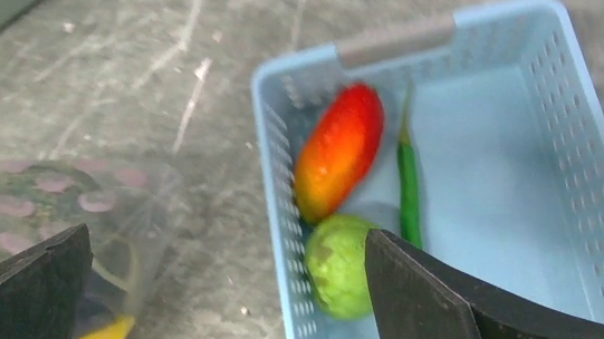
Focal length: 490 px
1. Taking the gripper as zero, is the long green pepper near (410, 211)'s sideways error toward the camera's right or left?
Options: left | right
right
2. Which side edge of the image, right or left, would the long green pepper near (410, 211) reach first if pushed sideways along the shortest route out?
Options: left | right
right
